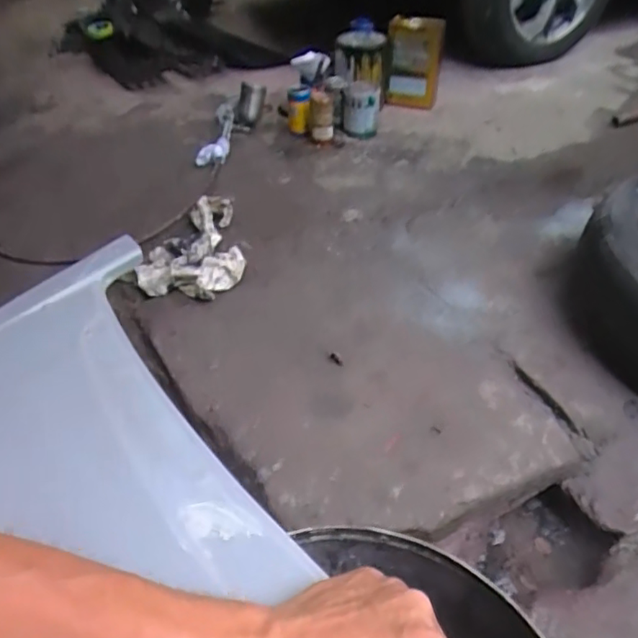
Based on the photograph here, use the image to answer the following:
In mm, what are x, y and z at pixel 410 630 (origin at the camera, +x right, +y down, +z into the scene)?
(47, 160, 292)

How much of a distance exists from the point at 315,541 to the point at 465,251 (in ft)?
2.904

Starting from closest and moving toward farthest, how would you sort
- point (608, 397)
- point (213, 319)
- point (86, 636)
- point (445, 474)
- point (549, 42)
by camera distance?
point (86, 636), point (445, 474), point (608, 397), point (213, 319), point (549, 42)

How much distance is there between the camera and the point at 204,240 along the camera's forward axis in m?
1.268

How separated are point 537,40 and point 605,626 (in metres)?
1.986

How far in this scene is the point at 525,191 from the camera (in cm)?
140.4

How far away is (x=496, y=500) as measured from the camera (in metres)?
0.843

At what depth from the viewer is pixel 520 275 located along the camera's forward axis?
3.833 ft

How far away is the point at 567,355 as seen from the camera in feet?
3.296

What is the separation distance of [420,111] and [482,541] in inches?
55.11

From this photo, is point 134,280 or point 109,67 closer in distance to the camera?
point 134,280

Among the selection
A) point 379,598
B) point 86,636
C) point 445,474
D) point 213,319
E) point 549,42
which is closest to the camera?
point 86,636

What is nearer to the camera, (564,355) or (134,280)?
(564,355)

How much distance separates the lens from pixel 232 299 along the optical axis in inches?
44.45

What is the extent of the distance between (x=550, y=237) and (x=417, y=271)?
1.090ft

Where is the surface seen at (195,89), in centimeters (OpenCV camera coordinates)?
(-46.1, -85.7, 212.4)

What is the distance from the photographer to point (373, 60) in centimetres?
167.3

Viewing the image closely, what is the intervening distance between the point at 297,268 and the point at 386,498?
0.538 metres

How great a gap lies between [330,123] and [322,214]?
493mm

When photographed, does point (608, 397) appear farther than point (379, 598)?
Yes

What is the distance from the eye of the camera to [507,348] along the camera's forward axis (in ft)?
3.333

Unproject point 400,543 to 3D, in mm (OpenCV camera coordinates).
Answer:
(65, 177, 449)

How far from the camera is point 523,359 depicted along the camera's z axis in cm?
100.2
